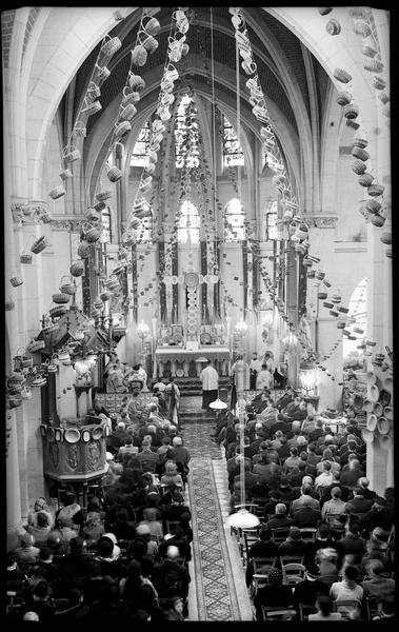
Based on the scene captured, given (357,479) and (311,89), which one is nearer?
(357,479)

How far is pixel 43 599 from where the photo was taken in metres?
8.38

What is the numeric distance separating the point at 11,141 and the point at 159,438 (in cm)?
751

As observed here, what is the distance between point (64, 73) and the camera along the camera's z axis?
1441cm

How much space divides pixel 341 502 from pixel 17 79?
8.35 meters

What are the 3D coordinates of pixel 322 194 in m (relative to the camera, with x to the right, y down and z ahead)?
(3.59, -3.55, 23.47)

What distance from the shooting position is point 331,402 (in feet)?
76.9

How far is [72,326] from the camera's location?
54.4ft

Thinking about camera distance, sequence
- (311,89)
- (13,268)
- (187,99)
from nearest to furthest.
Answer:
(13,268) < (311,89) < (187,99)

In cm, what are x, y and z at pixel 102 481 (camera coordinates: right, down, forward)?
(-173, 297, 1441)

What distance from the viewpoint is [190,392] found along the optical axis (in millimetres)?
27828

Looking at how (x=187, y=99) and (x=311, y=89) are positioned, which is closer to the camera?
(x=311, y=89)

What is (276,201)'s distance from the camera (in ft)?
106

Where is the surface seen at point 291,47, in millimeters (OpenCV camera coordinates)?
(2448, -7161, 21500)

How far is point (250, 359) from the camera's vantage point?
32.1 metres

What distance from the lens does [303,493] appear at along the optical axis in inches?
504

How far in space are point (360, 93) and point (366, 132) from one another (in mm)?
846

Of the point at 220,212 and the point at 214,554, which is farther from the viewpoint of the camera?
the point at 220,212

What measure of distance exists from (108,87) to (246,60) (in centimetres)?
1470

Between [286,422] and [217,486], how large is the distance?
2549mm

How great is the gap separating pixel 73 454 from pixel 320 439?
5.04 metres

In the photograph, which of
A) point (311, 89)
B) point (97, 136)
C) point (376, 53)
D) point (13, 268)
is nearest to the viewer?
point (376, 53)

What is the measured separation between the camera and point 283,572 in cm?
1043
